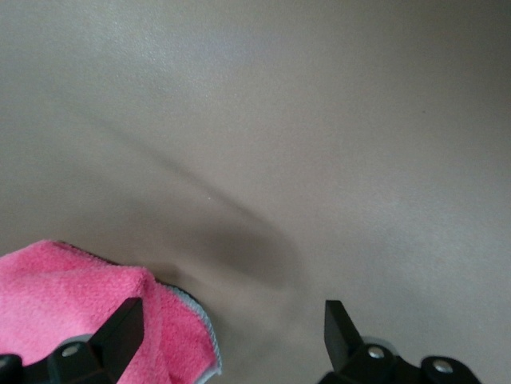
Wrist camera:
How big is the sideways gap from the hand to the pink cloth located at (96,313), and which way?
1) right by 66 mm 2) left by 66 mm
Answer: 2
